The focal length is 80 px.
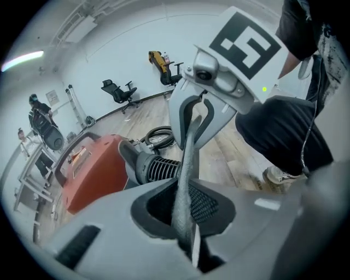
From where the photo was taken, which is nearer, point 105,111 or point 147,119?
point 147,119

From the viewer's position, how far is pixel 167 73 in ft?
4.853

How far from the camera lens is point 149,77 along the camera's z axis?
190.7cm

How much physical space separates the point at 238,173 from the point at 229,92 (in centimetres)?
49.9

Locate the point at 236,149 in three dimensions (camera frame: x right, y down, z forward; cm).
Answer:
(42.0, 8.5, 51.7)

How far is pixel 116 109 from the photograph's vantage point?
94.87 inches

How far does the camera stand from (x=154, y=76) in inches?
75.06

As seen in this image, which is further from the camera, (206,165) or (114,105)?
(114,105)

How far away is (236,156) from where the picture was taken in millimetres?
483

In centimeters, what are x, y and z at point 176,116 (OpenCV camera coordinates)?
(-0.2, -3.8, 13.7)

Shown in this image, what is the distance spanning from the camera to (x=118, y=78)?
5.807 ft

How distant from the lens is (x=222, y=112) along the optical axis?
11.8 centimetres

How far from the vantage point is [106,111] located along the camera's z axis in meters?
2.399

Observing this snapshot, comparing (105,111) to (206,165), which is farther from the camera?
(105,111)

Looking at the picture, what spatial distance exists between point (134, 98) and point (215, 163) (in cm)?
277.0

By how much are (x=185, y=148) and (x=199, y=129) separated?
41 mm

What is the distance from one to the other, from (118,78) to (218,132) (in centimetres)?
291.1

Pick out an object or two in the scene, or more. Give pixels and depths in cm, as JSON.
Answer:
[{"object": "dust bag", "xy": [187, 158], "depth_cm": 13.1}]
